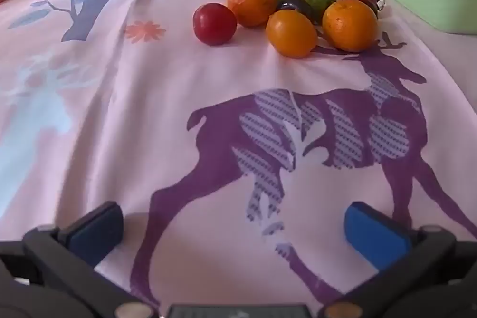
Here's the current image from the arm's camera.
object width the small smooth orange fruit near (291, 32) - 35 mm.
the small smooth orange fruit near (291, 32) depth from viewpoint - 220 mm.
